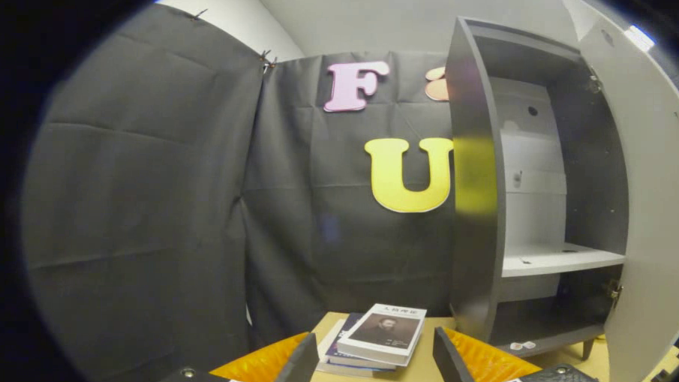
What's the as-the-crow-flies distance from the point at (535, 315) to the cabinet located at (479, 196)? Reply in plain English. Somewhere around 44.9 centimeters.
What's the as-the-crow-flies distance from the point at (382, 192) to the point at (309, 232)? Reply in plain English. Somewhere around 34.1 centimeters.
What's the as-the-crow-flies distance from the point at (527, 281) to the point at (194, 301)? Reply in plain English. Somewhere around 112.0 centimeters.
